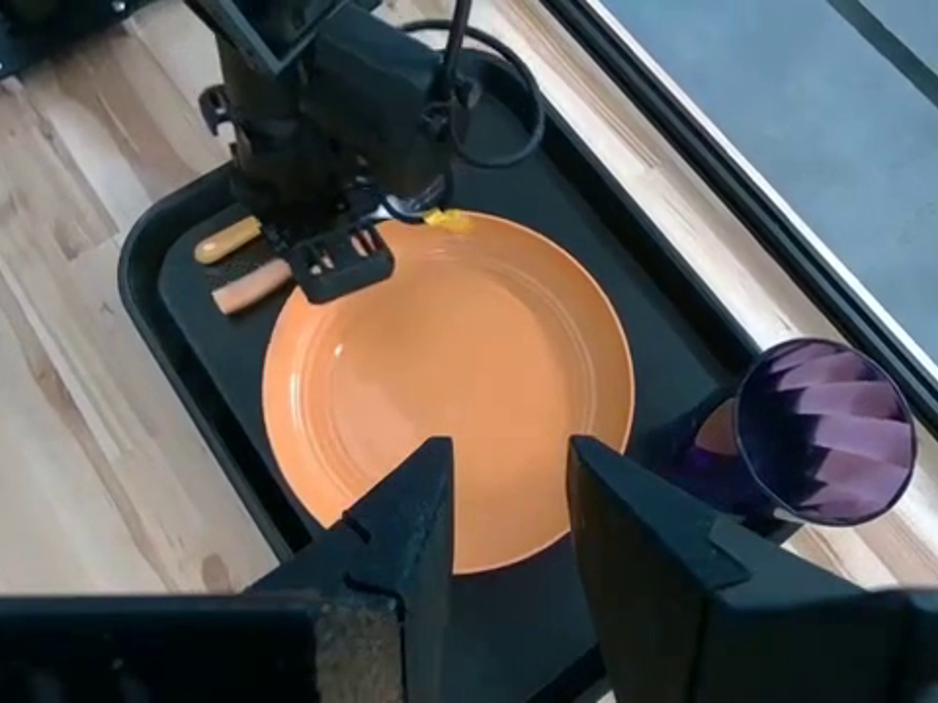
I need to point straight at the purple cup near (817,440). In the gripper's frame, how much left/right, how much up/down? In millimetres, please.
It's 185 millimetres right and 110 millimetres down in the gripper's frame.
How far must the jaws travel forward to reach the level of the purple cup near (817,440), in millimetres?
That'd be 209 millimetres.
